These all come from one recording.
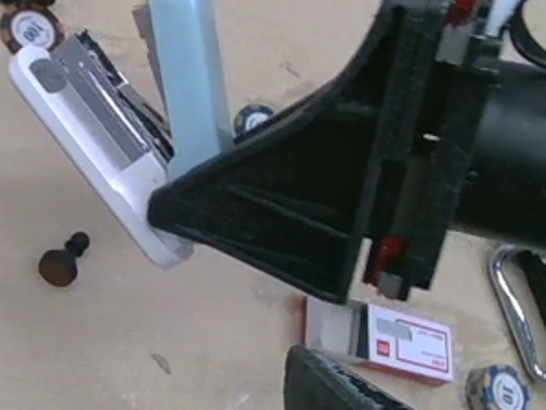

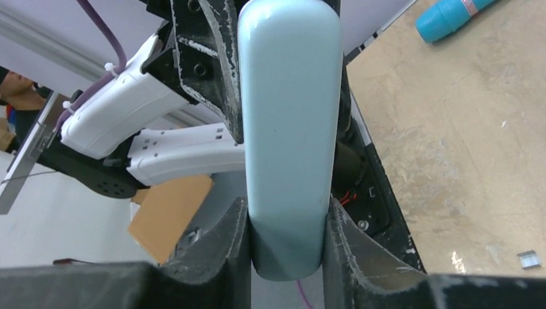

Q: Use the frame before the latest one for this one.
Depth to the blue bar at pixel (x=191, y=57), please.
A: It's about 0.276 meters away.
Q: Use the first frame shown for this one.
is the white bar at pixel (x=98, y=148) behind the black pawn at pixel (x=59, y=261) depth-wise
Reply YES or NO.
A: NO
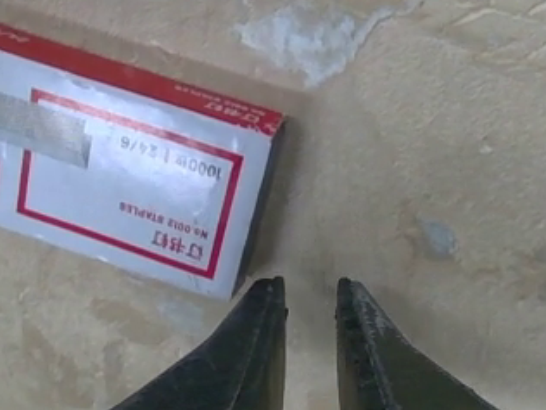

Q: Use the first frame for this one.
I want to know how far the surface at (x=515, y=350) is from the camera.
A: 0.596 meters, roughly.
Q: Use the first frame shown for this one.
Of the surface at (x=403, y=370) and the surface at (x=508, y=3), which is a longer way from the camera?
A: The more distant is the surface at (x=403, y=370).
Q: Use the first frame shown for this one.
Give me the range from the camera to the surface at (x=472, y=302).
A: 0.589 meters from the camera.
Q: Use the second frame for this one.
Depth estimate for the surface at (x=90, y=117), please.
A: About 0.373 meters.
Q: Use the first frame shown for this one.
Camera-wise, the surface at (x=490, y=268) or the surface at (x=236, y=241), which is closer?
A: The surface at (x=236, y=241) is nearer.
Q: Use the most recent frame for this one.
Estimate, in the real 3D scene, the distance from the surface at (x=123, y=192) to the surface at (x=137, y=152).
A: That's roughly 0.009 meters.
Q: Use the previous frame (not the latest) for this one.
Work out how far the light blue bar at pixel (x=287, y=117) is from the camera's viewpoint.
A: It's 0.099 meters away.
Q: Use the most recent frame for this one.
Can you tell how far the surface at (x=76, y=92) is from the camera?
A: 0.142 meters.
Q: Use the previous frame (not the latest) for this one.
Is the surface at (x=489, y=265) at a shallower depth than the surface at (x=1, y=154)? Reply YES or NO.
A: YES
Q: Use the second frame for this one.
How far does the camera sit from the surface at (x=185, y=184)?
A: Roughly 0.743 meters from the viewpoint.
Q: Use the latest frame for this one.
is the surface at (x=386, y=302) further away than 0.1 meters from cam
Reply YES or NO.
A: YES
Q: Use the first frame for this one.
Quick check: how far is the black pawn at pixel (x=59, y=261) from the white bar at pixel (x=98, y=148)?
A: Around 0.118 meters, point to point.
